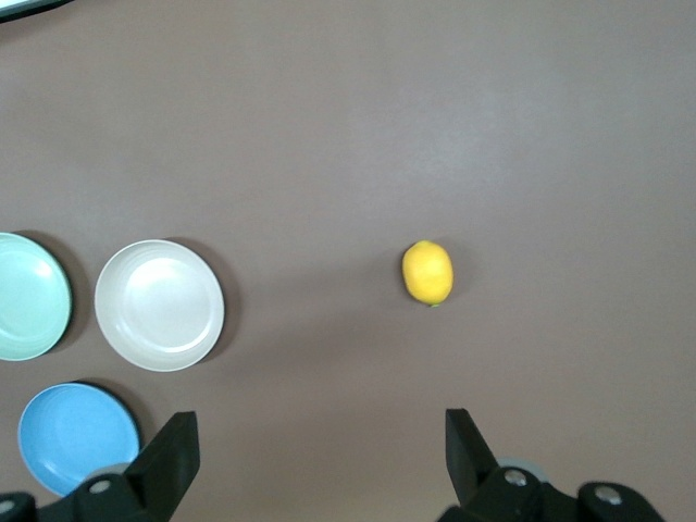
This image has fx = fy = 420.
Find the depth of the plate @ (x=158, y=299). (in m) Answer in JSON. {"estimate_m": 0.628}
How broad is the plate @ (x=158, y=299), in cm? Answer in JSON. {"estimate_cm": 19.6}
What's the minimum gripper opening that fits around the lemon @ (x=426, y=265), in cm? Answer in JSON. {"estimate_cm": 6.5}
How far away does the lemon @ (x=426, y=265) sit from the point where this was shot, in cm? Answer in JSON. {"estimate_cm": 54.1}
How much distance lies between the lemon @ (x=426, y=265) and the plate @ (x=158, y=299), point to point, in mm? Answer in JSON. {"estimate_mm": 399}
